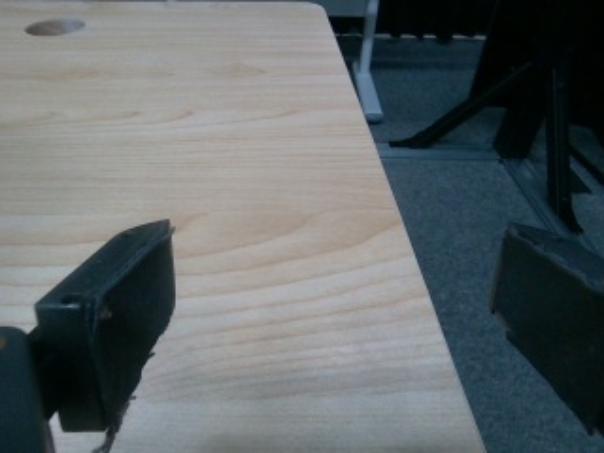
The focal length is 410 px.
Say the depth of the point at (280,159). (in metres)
About 0.216 meters
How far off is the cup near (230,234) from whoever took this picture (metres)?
This photo doesn't show any cup.
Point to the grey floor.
(459,227)
